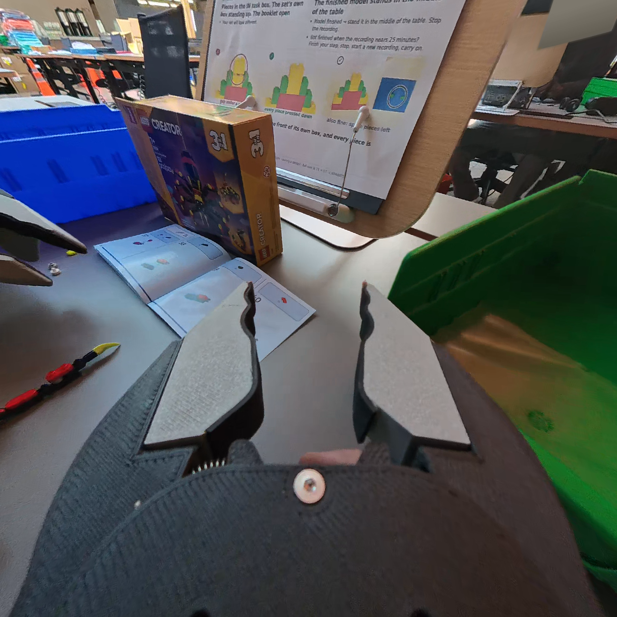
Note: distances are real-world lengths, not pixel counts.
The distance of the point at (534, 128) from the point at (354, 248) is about 1.42 metres.
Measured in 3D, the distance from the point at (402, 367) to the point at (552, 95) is 2.04 metres.
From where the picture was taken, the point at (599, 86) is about 1.20 metres away.
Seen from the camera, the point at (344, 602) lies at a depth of 0.04 metres.
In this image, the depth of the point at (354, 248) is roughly 0.34 metres.
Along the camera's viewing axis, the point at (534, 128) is 1.14 metres out.
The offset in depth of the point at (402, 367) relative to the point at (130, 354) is -0.13 metres.
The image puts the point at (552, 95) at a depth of 1.31 metres.
